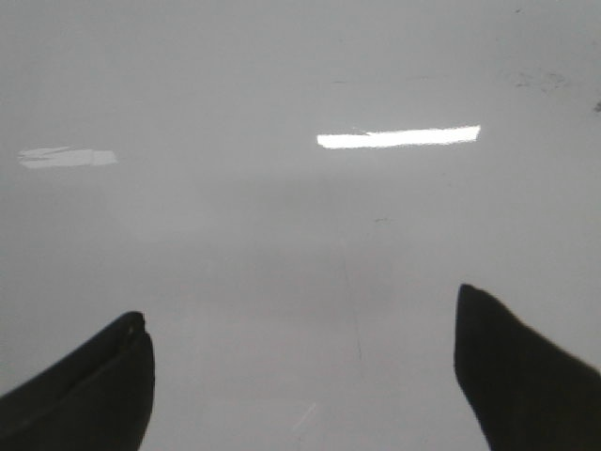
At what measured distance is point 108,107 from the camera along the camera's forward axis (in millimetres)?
355

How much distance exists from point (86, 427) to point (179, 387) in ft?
1.026

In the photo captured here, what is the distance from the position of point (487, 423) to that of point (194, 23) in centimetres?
32.4

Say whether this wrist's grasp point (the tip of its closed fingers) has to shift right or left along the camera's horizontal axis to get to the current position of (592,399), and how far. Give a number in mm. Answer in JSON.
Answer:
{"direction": "right", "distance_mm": 42}

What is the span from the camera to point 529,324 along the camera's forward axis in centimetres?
33.5

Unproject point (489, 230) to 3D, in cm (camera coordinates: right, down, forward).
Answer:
(13.7, 1.1, 33.0)

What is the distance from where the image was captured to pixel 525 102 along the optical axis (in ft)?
1.049

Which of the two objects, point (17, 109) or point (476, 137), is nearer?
point (476, 137)

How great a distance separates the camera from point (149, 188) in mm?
358

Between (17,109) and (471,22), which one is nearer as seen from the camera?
(471,22)

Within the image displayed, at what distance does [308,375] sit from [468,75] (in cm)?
24.9

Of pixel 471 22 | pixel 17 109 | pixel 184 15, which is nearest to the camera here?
pixel 471 22

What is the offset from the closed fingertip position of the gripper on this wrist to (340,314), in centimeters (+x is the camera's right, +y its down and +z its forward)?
(2.9, 4.3, 23.4)

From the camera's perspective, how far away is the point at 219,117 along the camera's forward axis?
34.6 centimetres

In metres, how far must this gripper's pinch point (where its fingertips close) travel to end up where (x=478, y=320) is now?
0.040

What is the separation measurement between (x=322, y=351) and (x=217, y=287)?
0.311ft

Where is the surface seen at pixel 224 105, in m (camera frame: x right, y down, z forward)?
(-0.054, -0.081, 0.344)

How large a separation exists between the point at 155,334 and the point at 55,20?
0.252 m

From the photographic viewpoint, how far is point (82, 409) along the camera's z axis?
8.3 centimetres

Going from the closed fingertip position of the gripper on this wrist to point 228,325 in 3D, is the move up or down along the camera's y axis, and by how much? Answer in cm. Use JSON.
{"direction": "down", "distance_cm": 5.5}

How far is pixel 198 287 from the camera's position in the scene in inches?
14.26

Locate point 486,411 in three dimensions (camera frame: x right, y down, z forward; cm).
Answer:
(4.1, 4.3, 10.2)

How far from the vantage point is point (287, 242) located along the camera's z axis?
0.349 meters

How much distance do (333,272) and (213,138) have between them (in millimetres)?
135

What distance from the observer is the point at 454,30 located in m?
0.321

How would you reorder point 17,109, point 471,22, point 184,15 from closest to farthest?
1. point 471,22
2. point 184,15
3. point 17,109

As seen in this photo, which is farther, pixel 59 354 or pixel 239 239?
pixel 59 354
